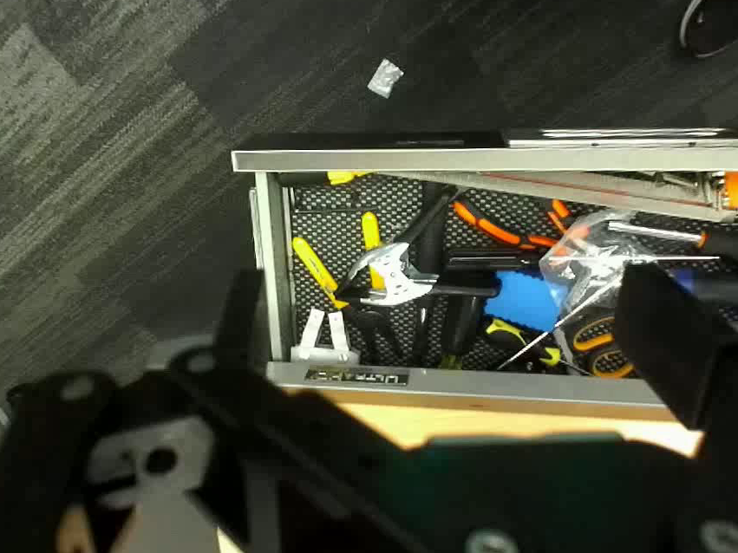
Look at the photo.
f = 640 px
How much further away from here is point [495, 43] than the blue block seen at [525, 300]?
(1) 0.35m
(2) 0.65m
(2) 0.65m
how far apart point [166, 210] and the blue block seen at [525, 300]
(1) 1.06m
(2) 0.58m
(1) 1.06m
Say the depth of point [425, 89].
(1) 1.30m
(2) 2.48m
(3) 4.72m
(1) 1.30m
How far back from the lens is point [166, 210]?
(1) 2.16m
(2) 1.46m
(2) 1.46m
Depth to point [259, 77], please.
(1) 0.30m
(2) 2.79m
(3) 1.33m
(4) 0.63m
(3) 1.33m
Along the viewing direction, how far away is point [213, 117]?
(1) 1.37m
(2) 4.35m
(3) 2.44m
(1) 1.37m
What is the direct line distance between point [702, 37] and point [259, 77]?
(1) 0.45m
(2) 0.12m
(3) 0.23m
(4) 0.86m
(4) 0.86m
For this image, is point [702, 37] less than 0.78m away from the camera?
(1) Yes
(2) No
(2) No
